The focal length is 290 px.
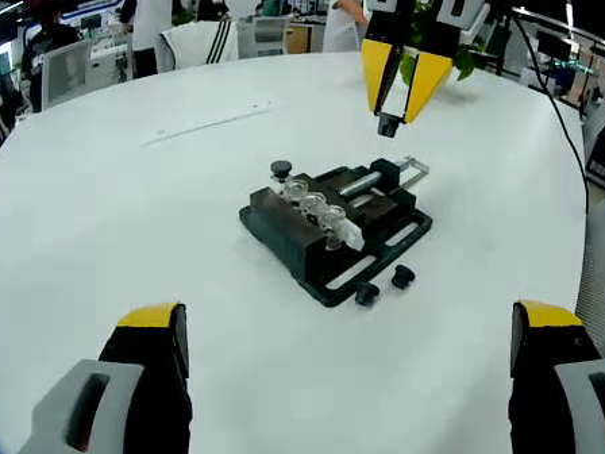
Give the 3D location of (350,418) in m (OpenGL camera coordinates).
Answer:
(0.024, -0.121, -0.149)

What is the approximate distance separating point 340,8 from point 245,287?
1588 millimetres

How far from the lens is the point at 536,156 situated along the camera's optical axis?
444mm

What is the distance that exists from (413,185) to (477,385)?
258 mm

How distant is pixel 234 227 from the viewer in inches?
11.04

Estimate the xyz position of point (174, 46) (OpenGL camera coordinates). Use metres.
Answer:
(-0.491, 0.618, -0.810)

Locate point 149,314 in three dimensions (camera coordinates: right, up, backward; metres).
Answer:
(-0.059, -0.035, -0.096)

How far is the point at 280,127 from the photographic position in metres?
0.471

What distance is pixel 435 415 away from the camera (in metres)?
0.143

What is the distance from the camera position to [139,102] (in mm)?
599

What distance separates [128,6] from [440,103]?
2188mm

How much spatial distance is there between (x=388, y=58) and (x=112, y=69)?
2659 millimetres

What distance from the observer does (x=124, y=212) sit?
0.947 ft

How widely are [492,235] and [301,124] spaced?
1.165 ft

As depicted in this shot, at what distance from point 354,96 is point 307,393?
25.16 inches

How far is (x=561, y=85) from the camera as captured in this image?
301.7 centimetres

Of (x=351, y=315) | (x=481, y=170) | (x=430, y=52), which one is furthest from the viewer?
(x=481, y=170)

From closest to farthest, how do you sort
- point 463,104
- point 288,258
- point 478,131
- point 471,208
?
point 288,258, point 471,208, point 478,131, point 463,104

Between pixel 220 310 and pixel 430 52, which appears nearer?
pixel 430 52

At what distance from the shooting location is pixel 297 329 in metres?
0.200

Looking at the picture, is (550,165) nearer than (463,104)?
Yes

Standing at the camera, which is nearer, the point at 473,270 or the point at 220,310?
the point at 220,310

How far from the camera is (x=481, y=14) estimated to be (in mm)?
111
